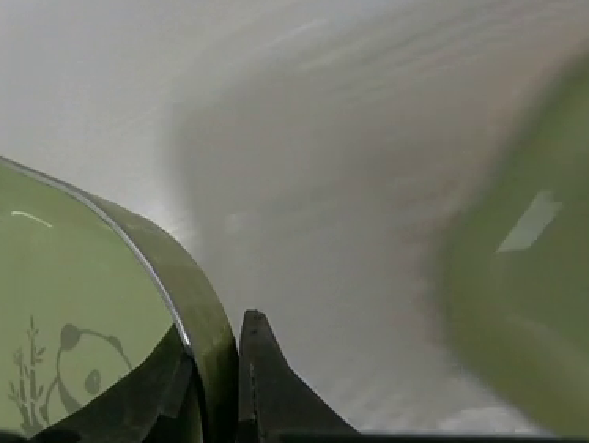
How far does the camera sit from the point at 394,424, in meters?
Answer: 0.296m.
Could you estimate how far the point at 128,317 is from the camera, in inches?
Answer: 6.6in.
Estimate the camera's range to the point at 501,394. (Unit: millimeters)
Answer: 277mm.
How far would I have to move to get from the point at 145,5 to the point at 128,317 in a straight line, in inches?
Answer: 7.7in.
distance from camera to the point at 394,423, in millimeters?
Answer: 296mm.
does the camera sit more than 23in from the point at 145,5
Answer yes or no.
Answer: No.
